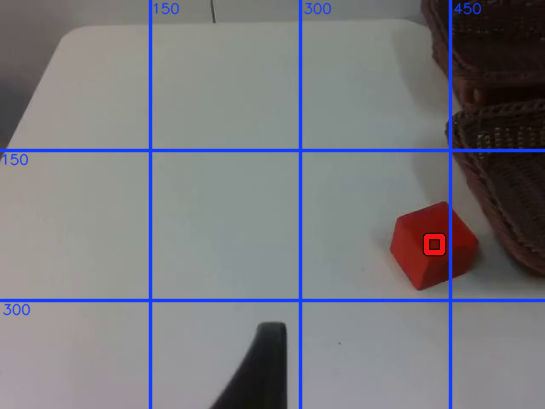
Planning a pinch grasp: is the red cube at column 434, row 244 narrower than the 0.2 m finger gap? Yep.
